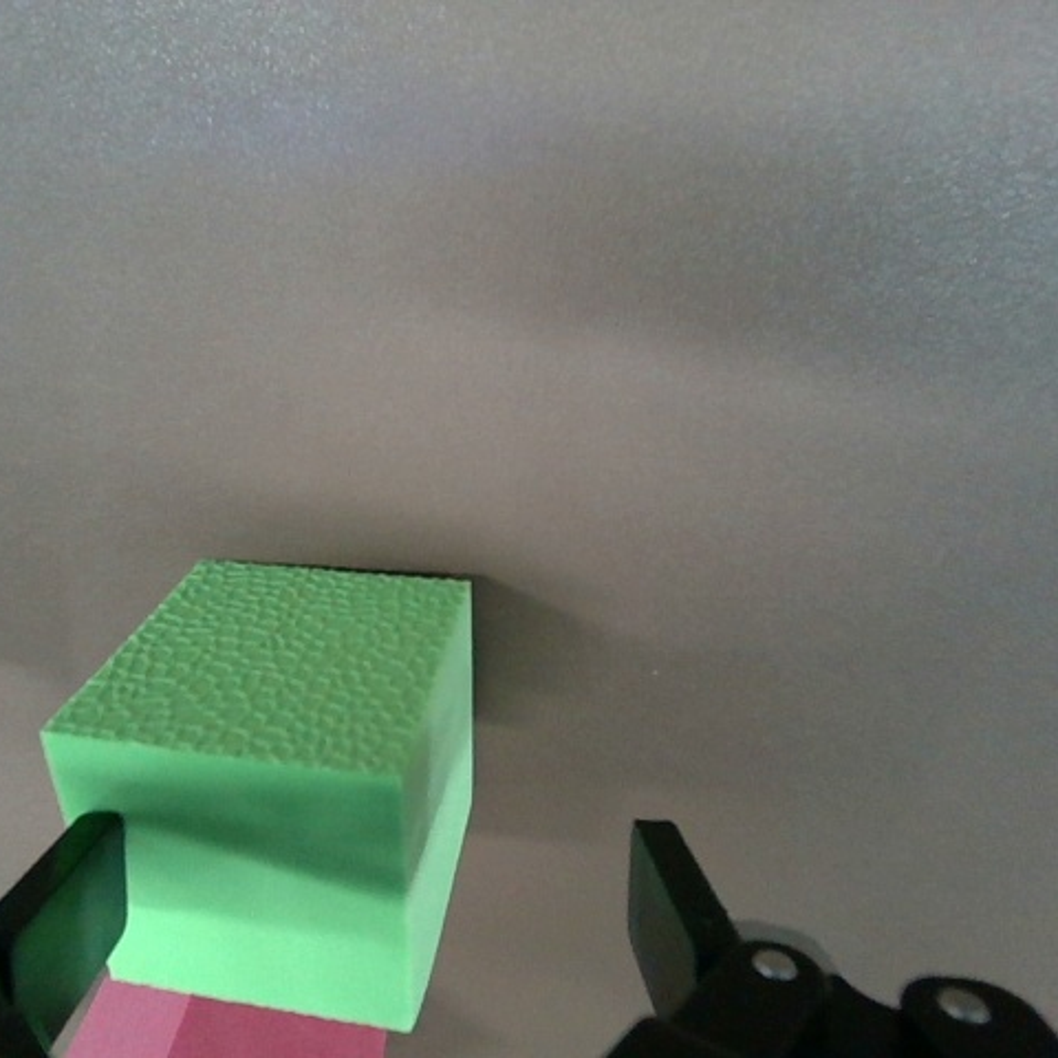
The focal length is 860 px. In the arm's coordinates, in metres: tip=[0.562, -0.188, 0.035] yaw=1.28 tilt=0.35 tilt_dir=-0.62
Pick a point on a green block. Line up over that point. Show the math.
Green block: pixel (274, 737)
Spot straight below the gripper: (380, 861)
Offset right in the picture ≈ -0.012 m
Offset up in the picture ≈ 0.040 m
Picture right, in the arm's axes = (cos(yaw), sin(yaw)) = (cos(1.28), sin(1.28)) = (0.287, 0.958)
Picture up, in the arm's axes = (-sin(yaw), cos(yaw)) = (-0.958, 0.287)
Move = offset right × picture right + offset up × picture up = -0.012 × (0.287, 0.958) + 0.040 × (-0.958, 0.287) = (-0.042, 0.000) m
New position = tip + move = (0.562, -0.188) + (-0.042, 0.000) = (0.520, -0.188) m
Distance to move = √((-0.042)² + 0.000²) = 0.042 m
Lined up before moving (within 0.02 m)? 0.042 ≥ 0.02, so no
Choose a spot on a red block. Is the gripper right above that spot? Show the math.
Red block: pixel (131, 1023)
Spot straight below the gripper: (380, 861)
Offset right in the picture ≈ -0.070 m
Offset up in the picture ≈ -0.073 m
Picture right, in the arm's axes = (cos(yaw), sin(yaw)) = (cos(1.28), sin(1.28)) = (0.287, 0.958)
Picture up, in the arm's axes = (-sin(yaw), cos(yaw)) = (-0.958, 0.287)
Move = offset right × picture right + offset up × picture up = -0.070 × (0.287, 0.958) + (-0.073) × (-0.958, 0.287) = (0.050, -0.088) m
New position = tip + move = (0.562, -0.188) + (0.050, -0.088) = (0.612, -0.276) m
Distance to move = √(0.050² + (-0.088)²) = 0.101 m
Lined up (within 0.02 m)? 0.101 ≥ 0.02, so no
